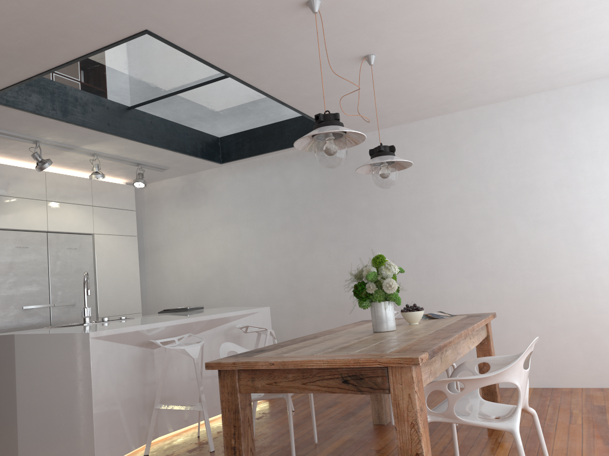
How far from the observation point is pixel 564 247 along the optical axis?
14.5ft

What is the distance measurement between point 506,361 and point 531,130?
2714 millimetres

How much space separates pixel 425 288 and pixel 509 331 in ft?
2.67

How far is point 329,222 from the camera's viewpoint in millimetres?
5434

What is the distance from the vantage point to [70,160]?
5.28 metres

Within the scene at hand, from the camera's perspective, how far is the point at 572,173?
4415 mm

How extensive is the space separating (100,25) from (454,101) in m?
3.00

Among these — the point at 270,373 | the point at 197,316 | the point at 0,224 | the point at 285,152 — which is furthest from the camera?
the point at 285,152

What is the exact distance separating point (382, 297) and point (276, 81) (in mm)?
1784

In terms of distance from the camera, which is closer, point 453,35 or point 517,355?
point 517,355

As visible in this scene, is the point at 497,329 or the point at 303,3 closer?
the point at 303,3

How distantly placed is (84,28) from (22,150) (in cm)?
245

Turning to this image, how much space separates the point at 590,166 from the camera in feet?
14.3

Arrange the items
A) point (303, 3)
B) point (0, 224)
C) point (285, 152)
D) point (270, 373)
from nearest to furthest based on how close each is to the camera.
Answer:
point (270, 373)
point (303, 3)
point (0, 224)
point (285, 152)

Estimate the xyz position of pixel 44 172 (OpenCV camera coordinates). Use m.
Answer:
(-2.63, -0.56, 5.33)

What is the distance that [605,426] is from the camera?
324cm

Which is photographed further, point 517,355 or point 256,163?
point 256,163

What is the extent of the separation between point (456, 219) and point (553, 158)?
3.13 ft

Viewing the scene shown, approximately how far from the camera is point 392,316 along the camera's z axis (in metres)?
2.95

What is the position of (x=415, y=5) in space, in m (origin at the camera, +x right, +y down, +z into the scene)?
(0.61, -1.23, 2.91)

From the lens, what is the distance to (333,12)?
2.90 metres

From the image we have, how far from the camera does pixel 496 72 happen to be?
158 inches

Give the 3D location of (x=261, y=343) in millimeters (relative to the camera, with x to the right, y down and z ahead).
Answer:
(-403, 1080, 4926)
